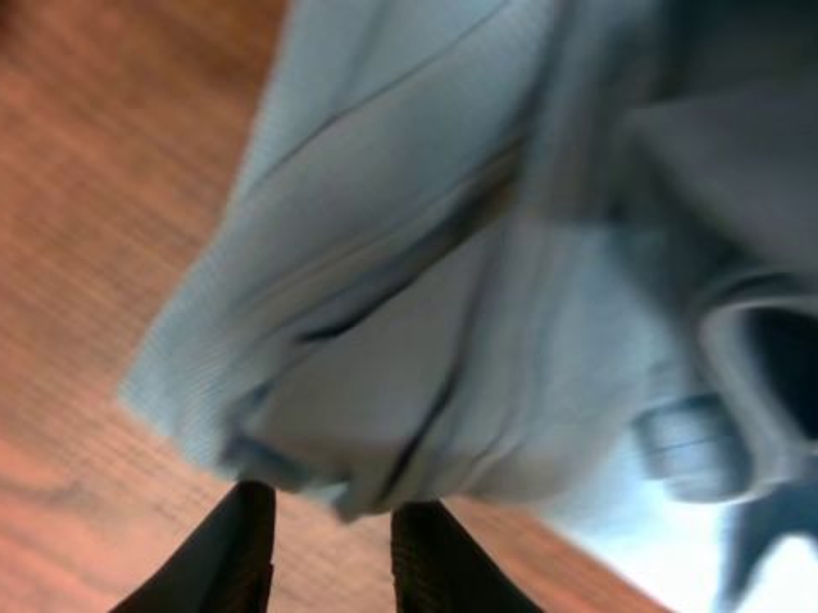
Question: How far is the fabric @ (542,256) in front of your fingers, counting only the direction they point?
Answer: 11 millimetres

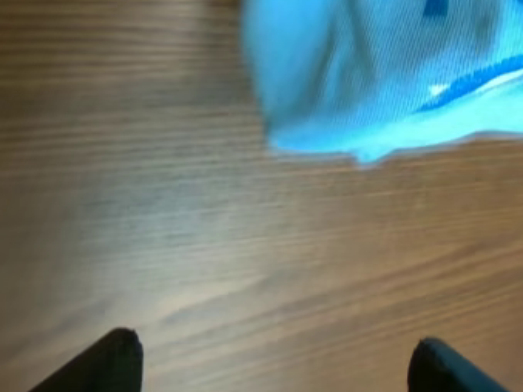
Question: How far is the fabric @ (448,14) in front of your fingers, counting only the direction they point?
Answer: 44 millimetres

